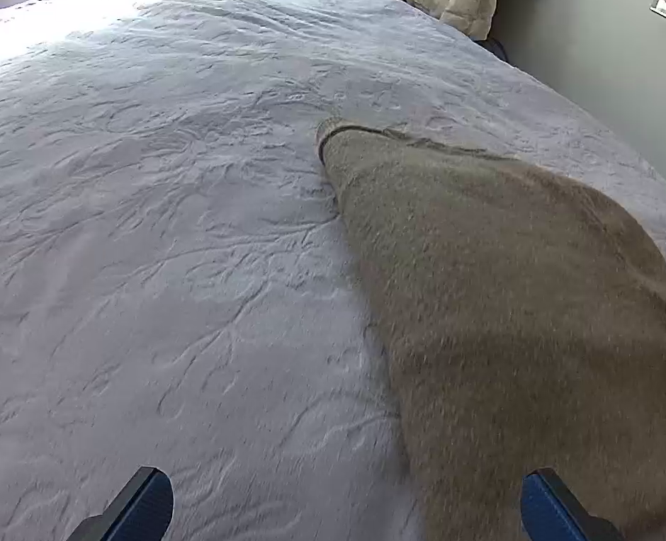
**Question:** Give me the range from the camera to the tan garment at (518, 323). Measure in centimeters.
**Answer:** roughly 17.7 cm

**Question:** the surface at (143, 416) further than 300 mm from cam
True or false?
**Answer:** false

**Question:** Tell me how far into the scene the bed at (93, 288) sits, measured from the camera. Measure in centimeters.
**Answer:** roughly 19.1 cm

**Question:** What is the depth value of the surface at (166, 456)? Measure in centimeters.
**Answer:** roughly 13.9 cm

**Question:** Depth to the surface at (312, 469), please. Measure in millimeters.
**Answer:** roughly 146 mm

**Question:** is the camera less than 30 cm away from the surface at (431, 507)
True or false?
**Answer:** true

